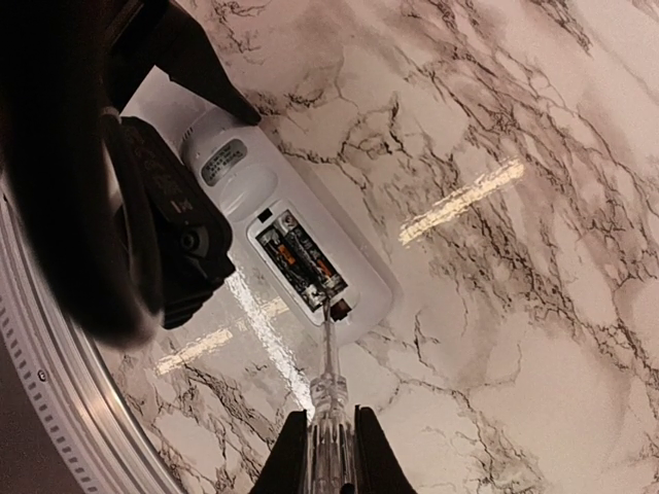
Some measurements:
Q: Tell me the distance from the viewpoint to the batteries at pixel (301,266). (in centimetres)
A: 16.6 centimetres.
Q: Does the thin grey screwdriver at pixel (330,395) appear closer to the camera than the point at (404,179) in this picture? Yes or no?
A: Yes.
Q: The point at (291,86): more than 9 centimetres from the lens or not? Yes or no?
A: Yes.
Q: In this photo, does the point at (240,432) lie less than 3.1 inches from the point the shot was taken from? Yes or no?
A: No.
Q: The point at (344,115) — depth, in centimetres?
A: 18.0 centimetres.
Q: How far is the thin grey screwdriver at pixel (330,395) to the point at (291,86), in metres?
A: 0.159 metres.
